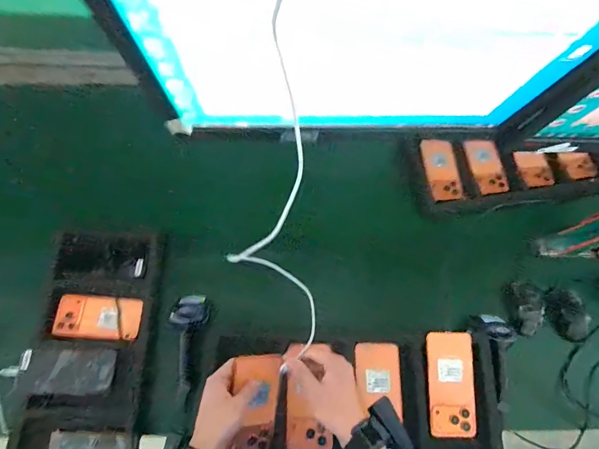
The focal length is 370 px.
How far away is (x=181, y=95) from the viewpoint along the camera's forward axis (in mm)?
330

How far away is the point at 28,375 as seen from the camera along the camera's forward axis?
2.244 feet

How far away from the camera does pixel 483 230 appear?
0.85 m

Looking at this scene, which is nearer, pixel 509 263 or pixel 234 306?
pixel 234 306

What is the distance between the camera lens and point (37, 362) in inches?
27.32

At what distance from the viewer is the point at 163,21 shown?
0.24m

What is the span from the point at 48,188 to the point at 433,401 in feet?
2.77

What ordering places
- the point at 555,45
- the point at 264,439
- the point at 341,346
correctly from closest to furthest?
the point at 555,45
the point at 264,439
the point at 341,346

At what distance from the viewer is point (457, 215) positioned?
86.3cm

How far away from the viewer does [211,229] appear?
75.6 centimetres

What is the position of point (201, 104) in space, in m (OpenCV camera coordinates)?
(-0.092, -0.112, 0.343)

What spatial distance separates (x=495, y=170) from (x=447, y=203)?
141 mm

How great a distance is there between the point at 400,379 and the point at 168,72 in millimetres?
579

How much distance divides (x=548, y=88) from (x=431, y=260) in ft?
1.30

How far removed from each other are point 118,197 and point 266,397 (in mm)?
491

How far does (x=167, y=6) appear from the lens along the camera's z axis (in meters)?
0.23

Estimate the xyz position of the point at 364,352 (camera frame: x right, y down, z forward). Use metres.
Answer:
(0.113, 0.223, 0.643)

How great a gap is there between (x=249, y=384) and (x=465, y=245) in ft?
1.88

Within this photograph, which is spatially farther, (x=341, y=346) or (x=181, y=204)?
(x=181, y=204)

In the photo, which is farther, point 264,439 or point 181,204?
point 181,204

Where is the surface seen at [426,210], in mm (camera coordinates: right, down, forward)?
(302, -32, 864)

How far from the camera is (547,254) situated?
80.8 centimetres

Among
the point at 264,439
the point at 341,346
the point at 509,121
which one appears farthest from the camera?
the point at 341,346
